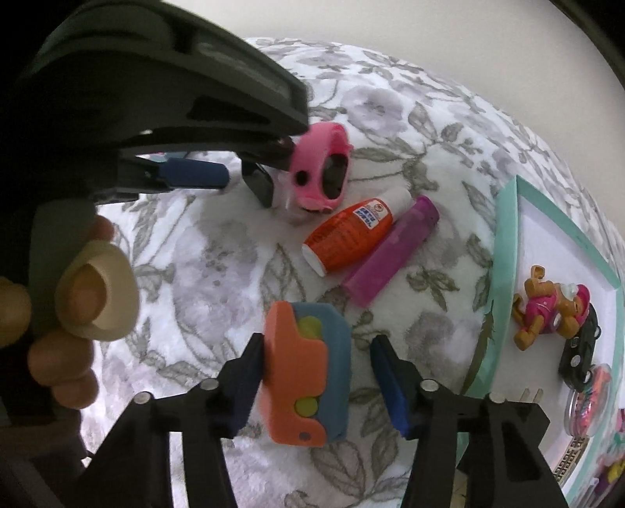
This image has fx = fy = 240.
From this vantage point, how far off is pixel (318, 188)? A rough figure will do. 12 cm
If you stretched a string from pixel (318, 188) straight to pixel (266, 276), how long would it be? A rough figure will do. 6 cm
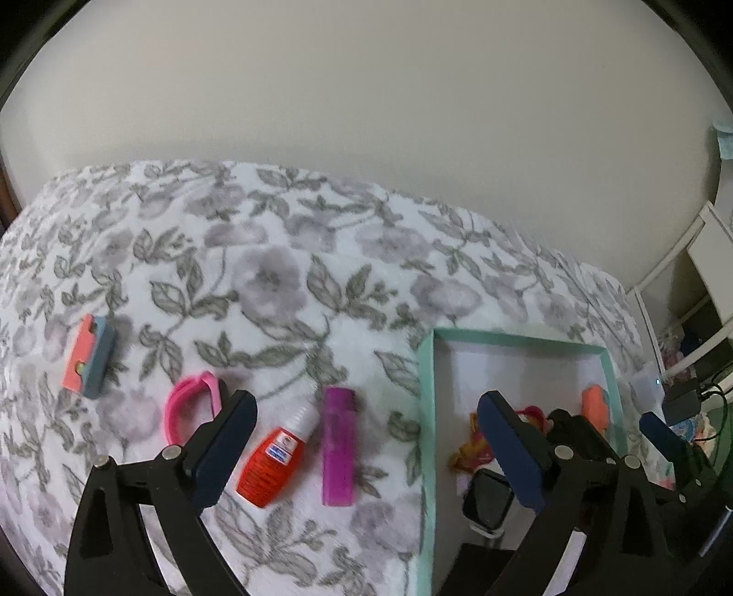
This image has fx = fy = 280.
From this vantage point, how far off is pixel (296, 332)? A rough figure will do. 21 cm
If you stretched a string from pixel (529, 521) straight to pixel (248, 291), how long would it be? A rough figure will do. 30 cm
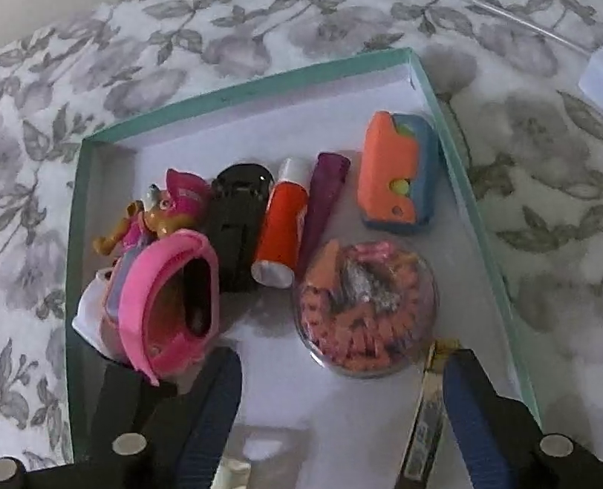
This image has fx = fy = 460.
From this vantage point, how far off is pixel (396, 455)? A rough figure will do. 20 cm
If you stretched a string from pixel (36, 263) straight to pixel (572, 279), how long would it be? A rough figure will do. 35 cm
